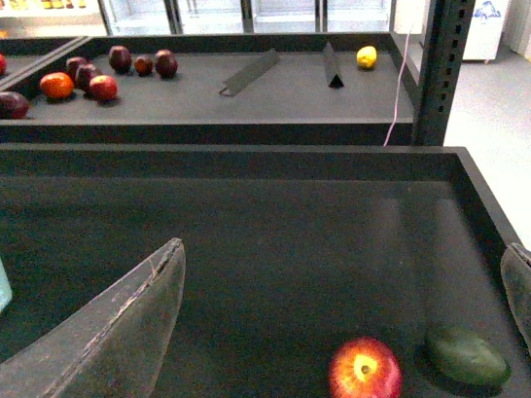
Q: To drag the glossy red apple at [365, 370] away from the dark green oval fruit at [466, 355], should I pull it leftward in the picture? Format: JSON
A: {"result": "yes"}
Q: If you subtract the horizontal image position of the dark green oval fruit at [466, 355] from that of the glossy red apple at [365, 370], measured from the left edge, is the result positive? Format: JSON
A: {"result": "no"}
